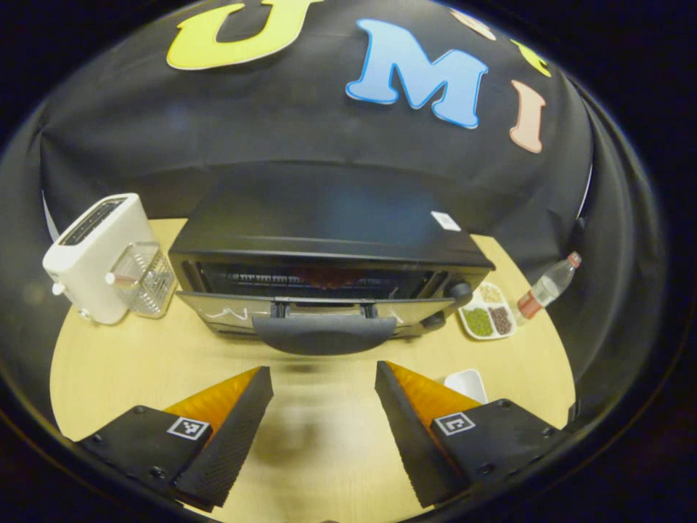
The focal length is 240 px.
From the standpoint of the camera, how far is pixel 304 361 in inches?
11.60

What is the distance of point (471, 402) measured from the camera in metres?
0.08

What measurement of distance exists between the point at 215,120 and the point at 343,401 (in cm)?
62.8

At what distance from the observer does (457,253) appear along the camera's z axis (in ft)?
0.77

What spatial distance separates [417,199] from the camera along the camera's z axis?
0.33m

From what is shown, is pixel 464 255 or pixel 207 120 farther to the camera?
pixel 207 120

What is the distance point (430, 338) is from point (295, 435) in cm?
27.3

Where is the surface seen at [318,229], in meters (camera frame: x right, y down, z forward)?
(-0.028, -0.034, 0.214)

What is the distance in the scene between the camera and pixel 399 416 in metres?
0.09

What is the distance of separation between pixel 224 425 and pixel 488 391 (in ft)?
1.36

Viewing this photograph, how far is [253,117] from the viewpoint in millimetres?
370

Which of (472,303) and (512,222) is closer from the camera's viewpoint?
(472,303)

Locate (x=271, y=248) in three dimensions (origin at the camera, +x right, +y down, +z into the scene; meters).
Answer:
(-0.064, -0.013, 0.186)

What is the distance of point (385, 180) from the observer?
0.37 m

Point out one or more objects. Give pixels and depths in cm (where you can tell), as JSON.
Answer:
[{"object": "curved black handle", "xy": [324, 336]}, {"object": "black electric oven", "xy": [324, 239], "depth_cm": 20.4}]

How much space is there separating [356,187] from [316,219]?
0.406ft

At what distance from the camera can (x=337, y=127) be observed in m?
0.43

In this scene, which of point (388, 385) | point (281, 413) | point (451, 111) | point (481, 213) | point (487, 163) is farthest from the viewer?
point (481, 213)
